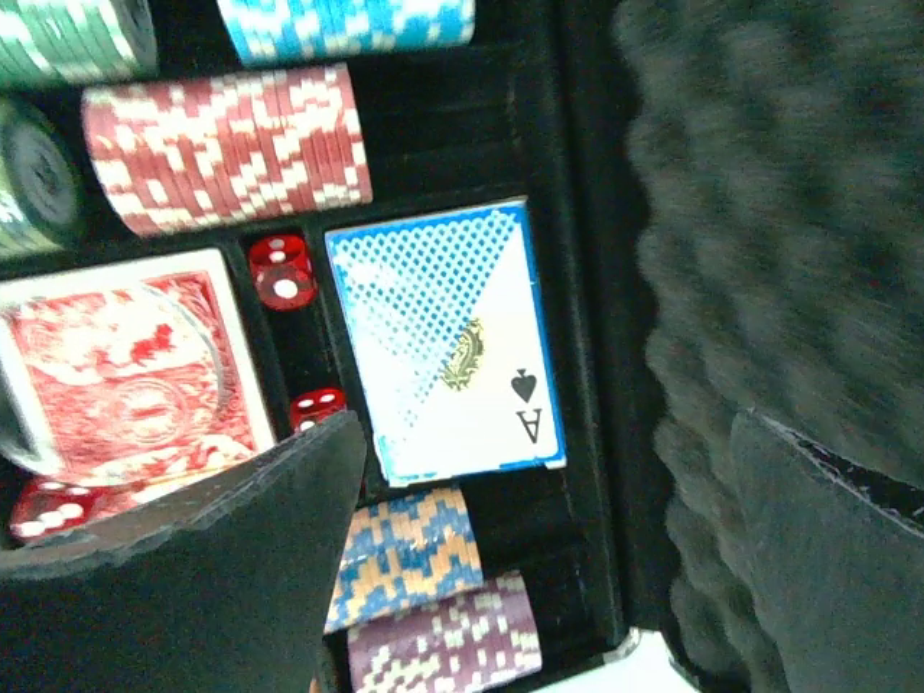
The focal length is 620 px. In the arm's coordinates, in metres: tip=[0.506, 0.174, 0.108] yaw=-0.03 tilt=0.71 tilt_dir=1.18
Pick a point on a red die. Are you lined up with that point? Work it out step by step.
Red die: pixel (279, 263)
Going straight down, the gripper lands at: (491, 360)
Error right in the picture ~ -0.064 m
Error up in the picture ~ 0.034 m
Picture right, in the arm's axes = (cos(yaw), sin(yaw)) = (cos(-0.03), sin(-0.03)) = (1.000, -0.030)
Picture up, in the arm's axes = (-sin(yaw), cos(yaw)) = (0.030, 1.000)
Move = error right * picture right + error up * picture up = -0.064 * (1.000, -0.030) + 0.034 * (0.030, 1.000) = (-0.063, 0.036) m
New position = tip + move = (0.506, 0.174) + (-0.063, 0.036) = (0.443, 0.210) m
Length of the move = sqrt((-0.063)**2 + 0.036**2) = 0.073 m
Lined up (within 0.02 m)? 0.073 >= 0.02, so no
